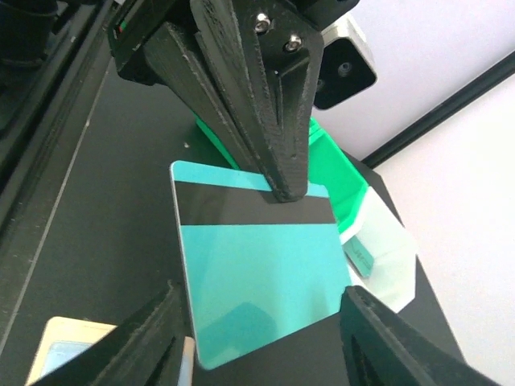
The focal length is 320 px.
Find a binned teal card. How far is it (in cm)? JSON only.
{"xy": [265, 261], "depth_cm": 9.9}
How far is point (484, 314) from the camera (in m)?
0.576
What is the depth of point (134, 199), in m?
0.296
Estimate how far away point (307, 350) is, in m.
0.332
